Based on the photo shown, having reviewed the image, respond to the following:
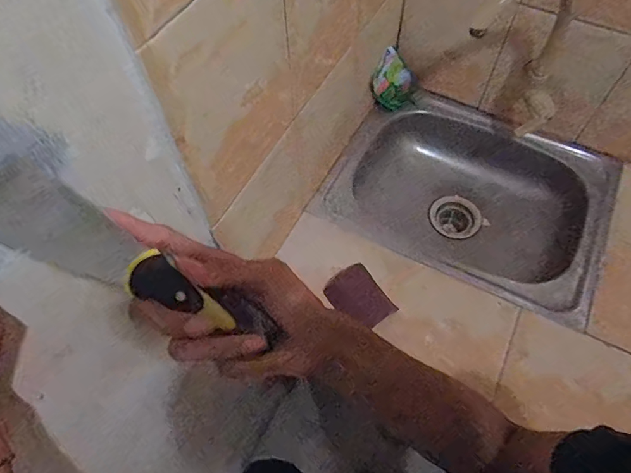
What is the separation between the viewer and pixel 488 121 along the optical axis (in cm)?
92.5

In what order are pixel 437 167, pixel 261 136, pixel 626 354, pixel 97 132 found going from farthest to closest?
pixel 437 167 → pixel 626 354 → pixel 261 136 → pixel 97 132

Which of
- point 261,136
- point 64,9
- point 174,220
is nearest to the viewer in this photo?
point 64,9

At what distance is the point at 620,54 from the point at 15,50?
2.780ft

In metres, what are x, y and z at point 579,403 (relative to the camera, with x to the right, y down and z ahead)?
(0.373, 0.236, 0.636)

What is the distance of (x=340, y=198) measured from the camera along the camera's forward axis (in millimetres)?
838

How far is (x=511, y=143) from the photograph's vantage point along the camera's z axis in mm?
918

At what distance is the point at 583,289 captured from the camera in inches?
28.70

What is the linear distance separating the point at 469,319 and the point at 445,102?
1.545 ft

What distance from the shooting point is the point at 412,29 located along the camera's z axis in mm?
869

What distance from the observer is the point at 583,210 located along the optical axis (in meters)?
0.82

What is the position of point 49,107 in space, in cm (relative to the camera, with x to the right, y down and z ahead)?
(-16.9, -8.2, 28.7)

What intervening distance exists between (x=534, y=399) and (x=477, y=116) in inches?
22.23

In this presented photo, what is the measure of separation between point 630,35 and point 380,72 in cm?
41.6

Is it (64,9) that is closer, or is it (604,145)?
(64,9)

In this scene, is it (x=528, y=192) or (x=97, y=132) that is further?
(x=528, y=192)

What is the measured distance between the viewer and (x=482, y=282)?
74.4 centimetres

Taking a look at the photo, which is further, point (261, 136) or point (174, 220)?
point (261, 136)

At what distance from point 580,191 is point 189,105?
74.3 cm

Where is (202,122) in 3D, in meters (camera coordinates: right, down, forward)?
(-0.107, -0.108, 0.426)

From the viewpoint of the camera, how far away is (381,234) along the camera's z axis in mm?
797

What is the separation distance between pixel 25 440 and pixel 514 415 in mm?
1180

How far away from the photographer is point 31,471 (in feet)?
3.83
